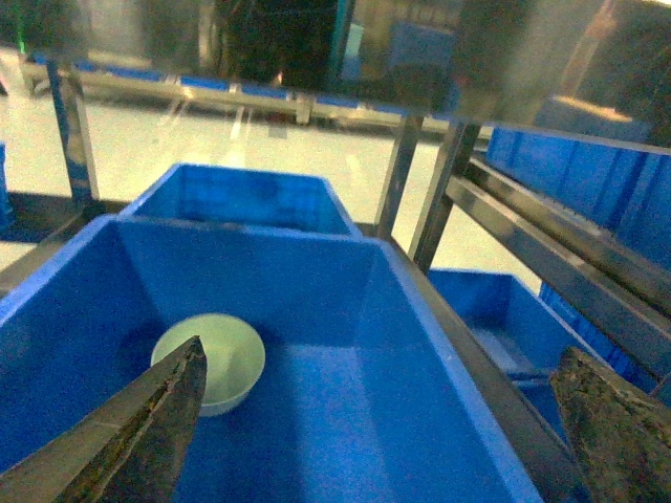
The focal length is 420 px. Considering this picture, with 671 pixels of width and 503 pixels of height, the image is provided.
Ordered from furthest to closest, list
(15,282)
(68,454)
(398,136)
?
1. (398,136)
2. (15,282)
3. (68,454)

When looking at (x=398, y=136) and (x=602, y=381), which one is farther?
(x=398, y=136)

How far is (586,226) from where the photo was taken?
596 mm

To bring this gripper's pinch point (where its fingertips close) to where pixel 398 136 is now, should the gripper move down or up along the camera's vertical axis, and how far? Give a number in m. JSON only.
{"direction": "up", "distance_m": 0.287}

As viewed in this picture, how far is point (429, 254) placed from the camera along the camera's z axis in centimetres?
101.9

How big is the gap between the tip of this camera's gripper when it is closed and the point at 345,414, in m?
0.422

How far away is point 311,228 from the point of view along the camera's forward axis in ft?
3.194

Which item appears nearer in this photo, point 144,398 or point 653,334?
point 144,398

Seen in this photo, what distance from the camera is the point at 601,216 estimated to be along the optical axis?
2.219 ft

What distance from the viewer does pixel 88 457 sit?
6.3 cm

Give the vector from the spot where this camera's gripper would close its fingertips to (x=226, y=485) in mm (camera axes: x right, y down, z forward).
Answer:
(-118, 191, 288)

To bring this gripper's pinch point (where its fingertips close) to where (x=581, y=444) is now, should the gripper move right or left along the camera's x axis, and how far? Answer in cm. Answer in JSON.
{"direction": "right", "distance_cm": 4.2}

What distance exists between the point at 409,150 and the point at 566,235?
40.5cm

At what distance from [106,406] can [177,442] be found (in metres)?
0.017

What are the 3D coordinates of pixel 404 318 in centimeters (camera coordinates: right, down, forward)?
(6.2, 6.1, 43.0)

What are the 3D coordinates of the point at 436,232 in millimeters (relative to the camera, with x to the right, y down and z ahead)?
(221, -64, 992)

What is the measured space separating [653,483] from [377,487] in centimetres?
38.8

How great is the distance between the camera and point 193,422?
9.2 cm

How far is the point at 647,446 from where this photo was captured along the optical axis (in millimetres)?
73

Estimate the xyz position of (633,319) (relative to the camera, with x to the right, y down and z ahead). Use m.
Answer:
(0.318, 0.066, 0.454)

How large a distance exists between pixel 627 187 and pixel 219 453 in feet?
2.192

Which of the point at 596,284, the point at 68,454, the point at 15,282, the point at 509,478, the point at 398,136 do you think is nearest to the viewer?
the point at 68,454

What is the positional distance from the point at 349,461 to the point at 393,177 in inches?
25.52

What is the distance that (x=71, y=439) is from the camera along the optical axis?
0.219ft

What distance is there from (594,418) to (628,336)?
0.461 meters

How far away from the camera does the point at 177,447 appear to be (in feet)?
0.278

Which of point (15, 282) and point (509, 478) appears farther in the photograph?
point (15, 282)
